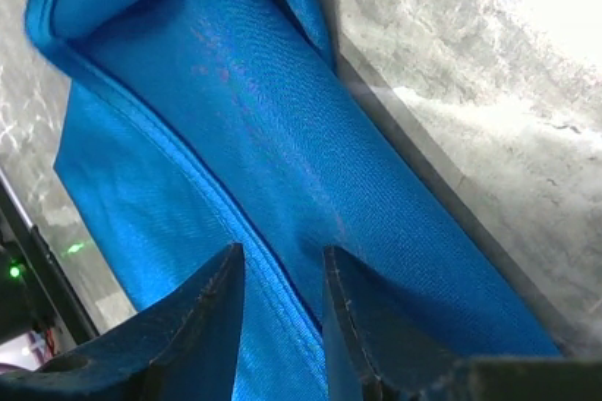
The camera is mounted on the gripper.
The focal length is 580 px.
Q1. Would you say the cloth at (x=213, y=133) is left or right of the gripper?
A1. left

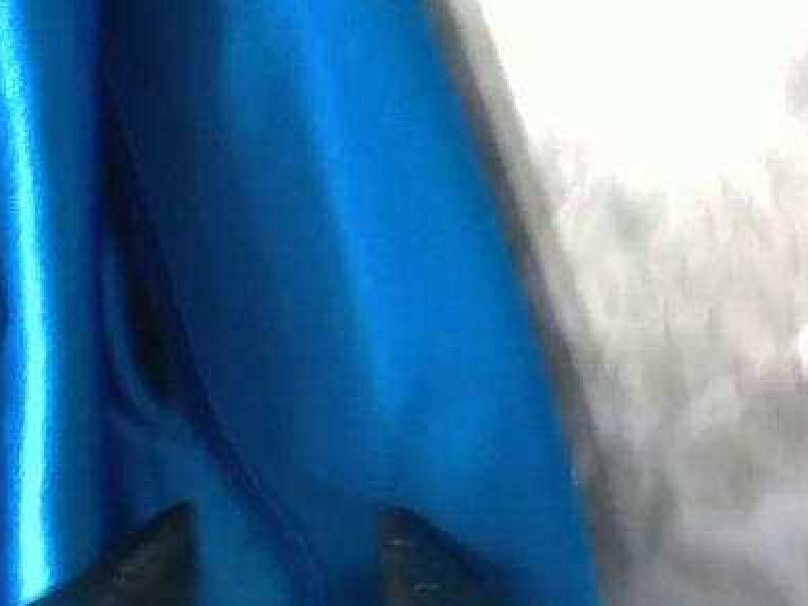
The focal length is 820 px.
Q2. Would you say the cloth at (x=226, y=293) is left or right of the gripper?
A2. left

